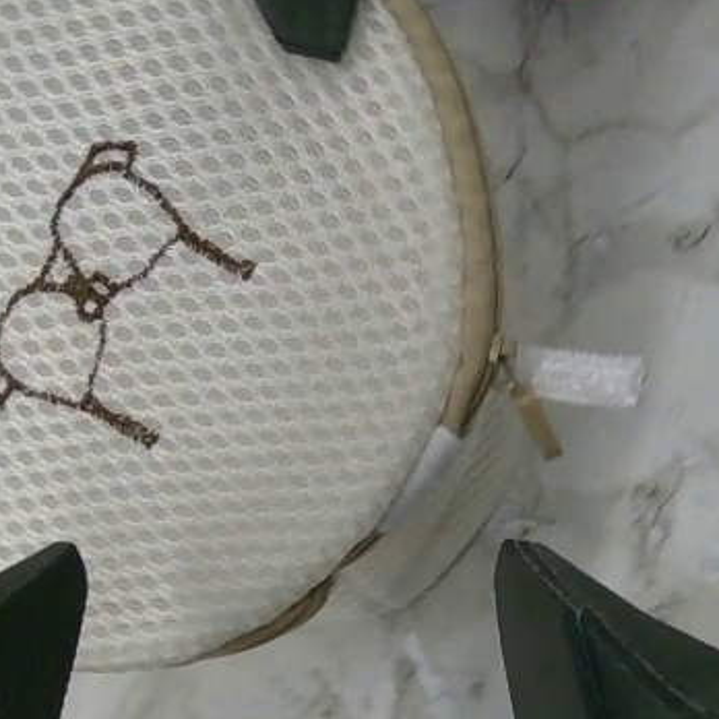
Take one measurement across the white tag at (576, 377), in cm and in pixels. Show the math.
True span ≈ 2.4 cm
Edge pixels: (516, 371), (641, 384)
Span in pixels = √((641 − 516)² + (384 − 371)²) = 126 px
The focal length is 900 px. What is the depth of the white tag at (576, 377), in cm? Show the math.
Depth = focal length × true span ÷ span in pixels = 900 × 2.4 ÷ 126 = 17.1 cm
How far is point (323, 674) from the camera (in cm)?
29.9
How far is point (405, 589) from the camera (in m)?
0.30
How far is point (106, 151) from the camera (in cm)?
16.9
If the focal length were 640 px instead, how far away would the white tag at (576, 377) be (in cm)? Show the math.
Depth = focal length × true span ÷ span in pixels = 640 × 2.4 ÷ 126 = 12.2 cm
